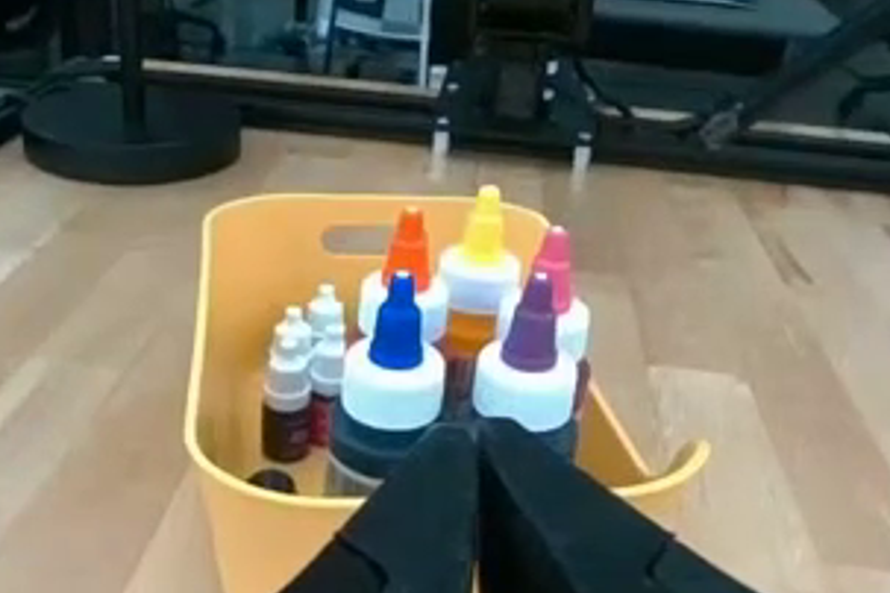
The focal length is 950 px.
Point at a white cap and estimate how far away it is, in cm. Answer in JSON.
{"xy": [509, 391], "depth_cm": 26.4}
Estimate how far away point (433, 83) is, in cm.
82.0
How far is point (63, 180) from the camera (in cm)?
62.8
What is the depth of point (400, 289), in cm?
25.3
